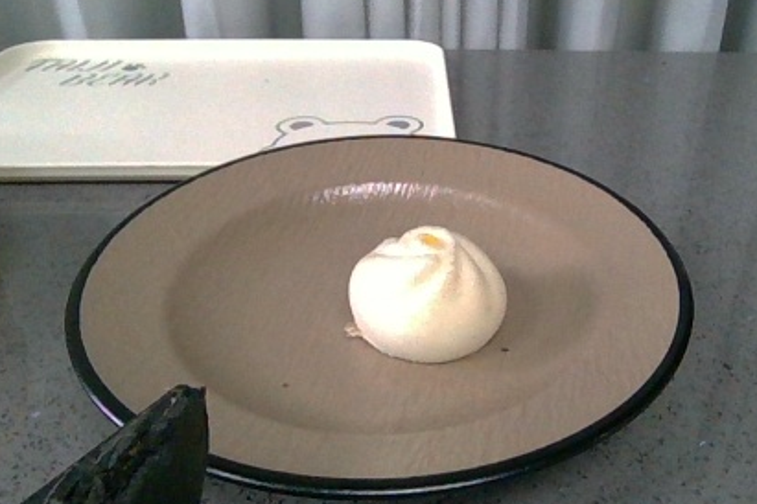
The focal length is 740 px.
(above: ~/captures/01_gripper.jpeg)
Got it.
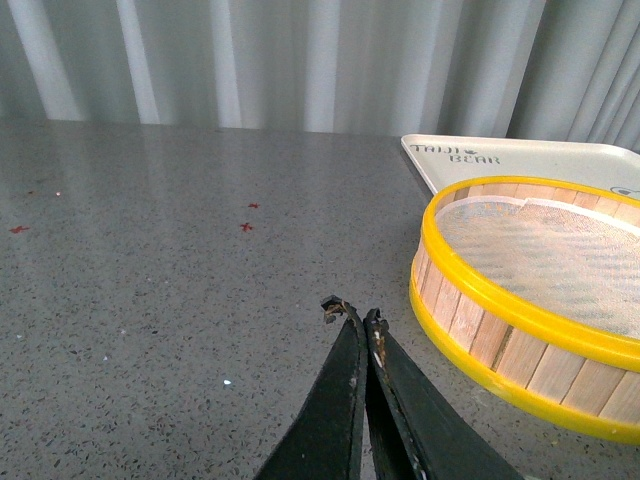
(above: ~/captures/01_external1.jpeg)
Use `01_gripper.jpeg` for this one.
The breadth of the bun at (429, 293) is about 58 millimeters.
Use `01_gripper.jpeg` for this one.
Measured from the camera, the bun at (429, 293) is 251 millimeters away.
